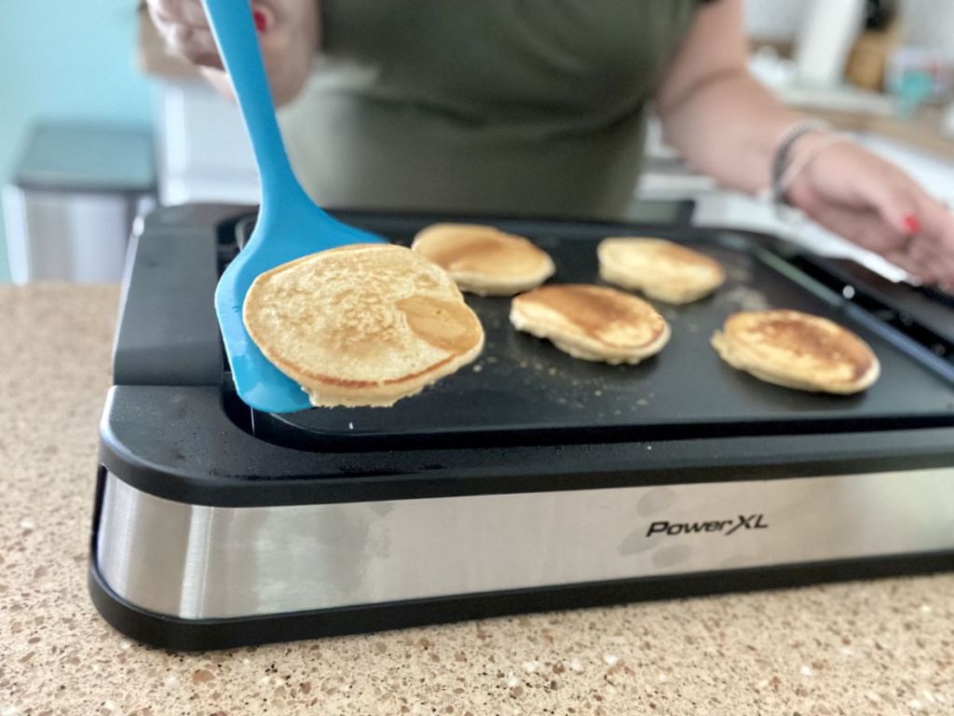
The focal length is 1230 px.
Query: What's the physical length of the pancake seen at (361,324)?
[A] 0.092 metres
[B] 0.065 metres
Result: A
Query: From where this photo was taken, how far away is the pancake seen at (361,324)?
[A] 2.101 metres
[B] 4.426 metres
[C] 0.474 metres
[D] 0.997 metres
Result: C
